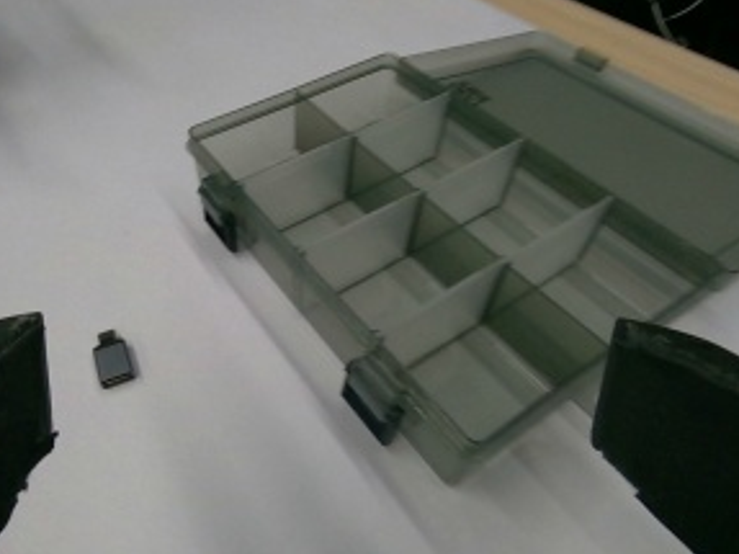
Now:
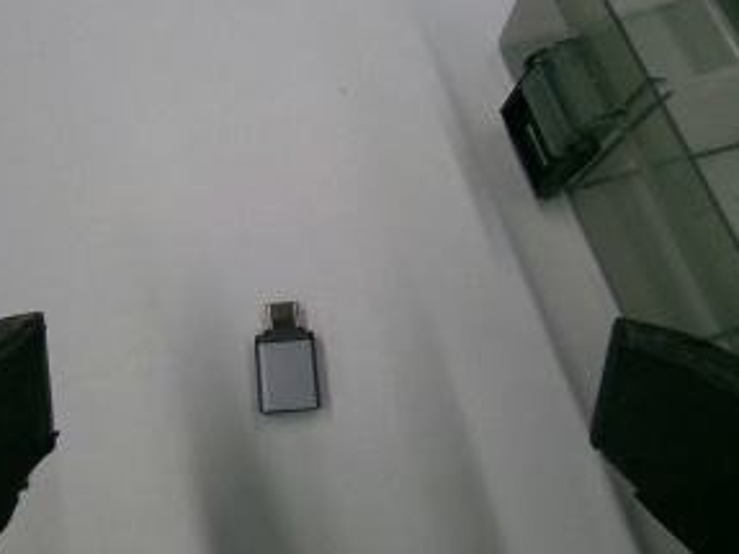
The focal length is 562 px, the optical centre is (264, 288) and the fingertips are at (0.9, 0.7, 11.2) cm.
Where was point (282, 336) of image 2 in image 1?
[106, 344]
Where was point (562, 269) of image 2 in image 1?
[254, 283]
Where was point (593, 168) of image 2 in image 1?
[240, 227]
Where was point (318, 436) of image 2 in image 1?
[137, 391]
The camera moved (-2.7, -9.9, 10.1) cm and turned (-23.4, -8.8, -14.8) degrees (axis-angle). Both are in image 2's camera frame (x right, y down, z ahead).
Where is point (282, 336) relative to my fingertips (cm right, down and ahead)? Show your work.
Same point in image 1: (106, 344)
Lens distortion: small
Corrected for the turn = (106, 344) rotated by (23.4, 8.8, 14.8) degrees = (211, 79)
Shift in y = 79 - 336 = -257 px
Pixels from centre = 79 - 288 = -209 px
Depth = (focal length * move down - pixels from centre * move ahead) / shift = (562 * (-9.9) - (-209) * 10.1) / (-257) = (-5563.8 - (-2110.9)) / (-257) = -3452.9 / (-257) = 13.4 cm
Right of the camera = (x - centre x) * depth / focal length = (282 - 264) * 13.4 / 562 = 0.4 cm
Down from the camera = (y - centre y) * depth / focal length = (336 - 288) * 13.4 / 562 = 1.1 cm
From the fingertips = (right, down, depth) - fingertips = (0.4, 1.1, 13.4) - (0.9, 0.7, 11.2) = (-0.5, 0.4, 2.2) cm
Between the fingers? no
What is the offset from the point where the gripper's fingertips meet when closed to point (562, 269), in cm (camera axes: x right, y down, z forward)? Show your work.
Same point in image 1: (254, 283)
Lens distortion: small
Corrected for the turn = (254, 283) rotated by (23.4, 8.8, 14.8) degrees = (378, 49)
Shift in y = 49 - 269 = -220 px
Pixels from centre = 49 - 288 = -239 px
Depth = (focal length * move down - pixels from centre * move ahead) / shift = (562 * (-9.9) - (-239) * 10.1) / (-220) = (-5563.8 - (-2413.9)) / (-220) = -3149.9 / (-220) = 14.3 cm
Right of the camera = (x - centre x) * depth / focal length = (562 - 264) * 14.3 / 562 = 7.6 cm
Down from the camera = (y - centre y) * depth / focal length = (269 - 288) * 14.3 / 562 = -0.5 cm
From the fingertips = (right, down, depth) - fingertips = (7.6, -0.5, 14.3) - (0.9, 0.7, 11.2) = (6.7, -1.2, 3.1) cm
Between the fingers? no
